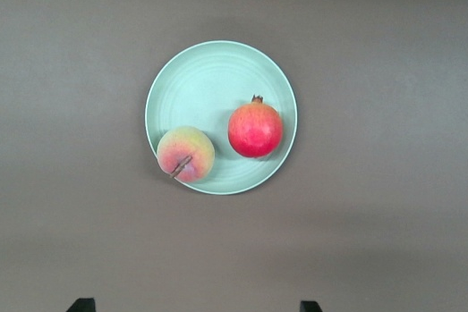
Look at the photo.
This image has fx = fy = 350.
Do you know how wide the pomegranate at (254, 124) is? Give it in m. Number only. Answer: 0.075
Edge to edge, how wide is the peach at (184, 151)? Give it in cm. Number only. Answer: 8.0
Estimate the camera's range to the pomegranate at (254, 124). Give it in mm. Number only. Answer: 461
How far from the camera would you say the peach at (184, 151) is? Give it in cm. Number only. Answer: 47.2
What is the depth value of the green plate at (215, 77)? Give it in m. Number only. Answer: 0.524
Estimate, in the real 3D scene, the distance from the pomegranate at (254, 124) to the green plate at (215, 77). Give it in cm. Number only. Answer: 11.8
